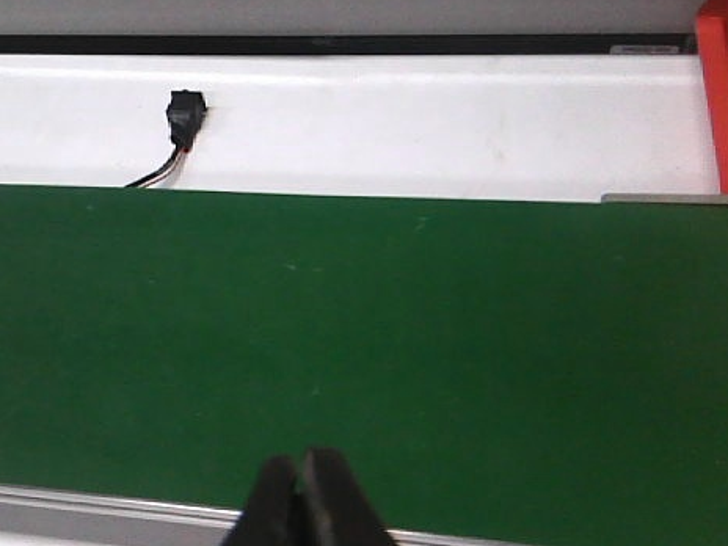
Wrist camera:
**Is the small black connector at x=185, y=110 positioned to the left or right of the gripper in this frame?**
left

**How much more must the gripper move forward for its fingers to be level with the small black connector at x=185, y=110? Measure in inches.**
15

